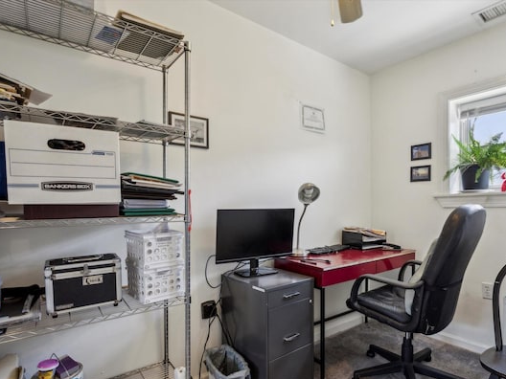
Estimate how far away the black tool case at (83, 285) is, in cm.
126.4
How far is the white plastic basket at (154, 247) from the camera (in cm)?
143.7
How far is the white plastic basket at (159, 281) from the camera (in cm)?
143.5
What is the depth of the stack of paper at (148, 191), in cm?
137.3
